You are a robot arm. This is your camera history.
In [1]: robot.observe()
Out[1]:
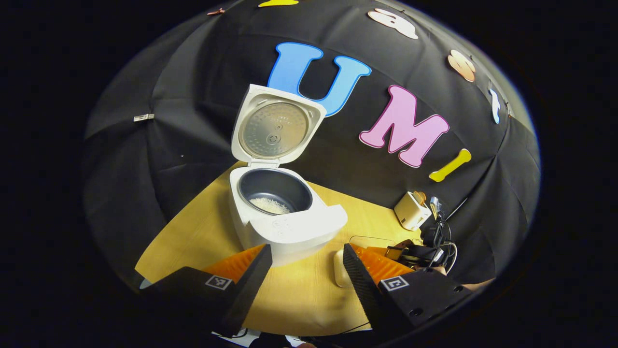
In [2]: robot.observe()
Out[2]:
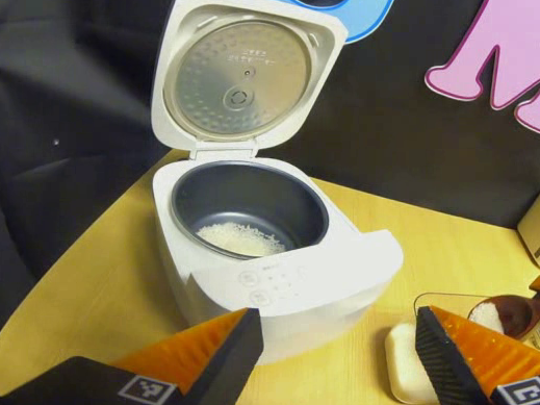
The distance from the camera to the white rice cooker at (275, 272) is 28.1 cm.
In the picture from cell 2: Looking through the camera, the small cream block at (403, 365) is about 36.6 cm away.
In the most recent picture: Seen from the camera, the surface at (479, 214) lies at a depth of 75.1 cm.
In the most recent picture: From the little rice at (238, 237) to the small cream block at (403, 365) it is 31.6 cm.
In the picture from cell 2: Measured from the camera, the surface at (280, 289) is 26.7 cm away.
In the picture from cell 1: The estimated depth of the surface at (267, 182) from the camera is 49.3 cm.
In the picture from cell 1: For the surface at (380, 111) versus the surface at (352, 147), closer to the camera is the surface at (380, 111).
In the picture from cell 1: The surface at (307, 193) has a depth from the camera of 44.6 cm.
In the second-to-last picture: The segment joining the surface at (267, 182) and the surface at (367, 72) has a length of 54.8 cm.
